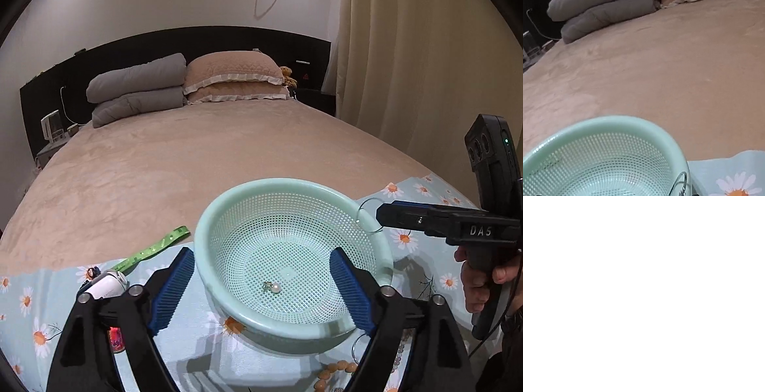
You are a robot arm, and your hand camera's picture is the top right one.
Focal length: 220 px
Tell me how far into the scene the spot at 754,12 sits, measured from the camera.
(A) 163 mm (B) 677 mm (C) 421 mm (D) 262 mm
B
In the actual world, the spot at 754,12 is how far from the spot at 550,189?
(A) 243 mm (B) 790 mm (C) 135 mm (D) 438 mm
B
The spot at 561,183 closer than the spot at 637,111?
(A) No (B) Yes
B
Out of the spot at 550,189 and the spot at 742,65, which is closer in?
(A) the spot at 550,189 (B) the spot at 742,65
A
